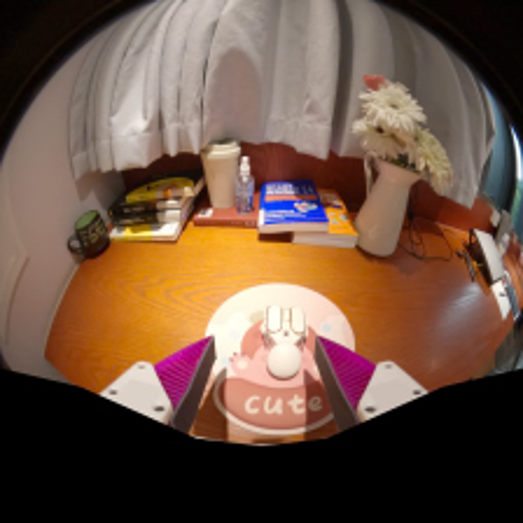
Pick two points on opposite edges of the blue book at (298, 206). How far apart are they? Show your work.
Real size ≈ 14.0 cm
Endpoints: (260, 206), (321, 206)
Size in pixels = 321 − 260 = 61 px
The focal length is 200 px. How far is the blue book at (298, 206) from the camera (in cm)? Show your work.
Depth = focal length × real size / size in pixels = 200 × 14.0 / 61 = 45.9 cm
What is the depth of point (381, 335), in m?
0.29
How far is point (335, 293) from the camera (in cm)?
35.3
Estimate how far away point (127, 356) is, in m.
0.25
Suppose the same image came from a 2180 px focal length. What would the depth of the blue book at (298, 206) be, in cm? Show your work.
Depth = focal length × real size / size in pixels = 2180 × 14.0 / 61 = 500.3 cm
